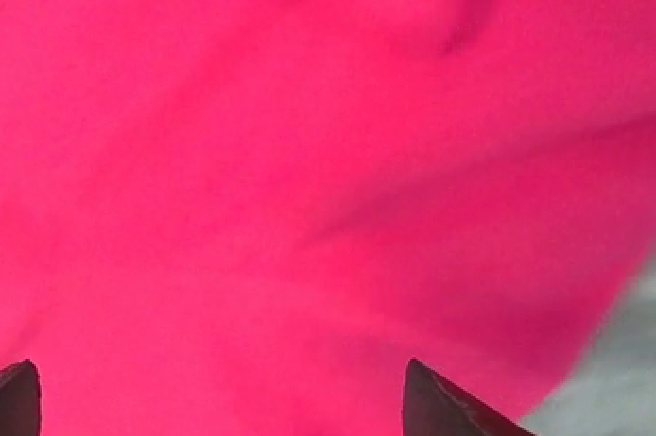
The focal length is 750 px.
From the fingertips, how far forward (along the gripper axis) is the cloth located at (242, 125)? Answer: 9.6cm
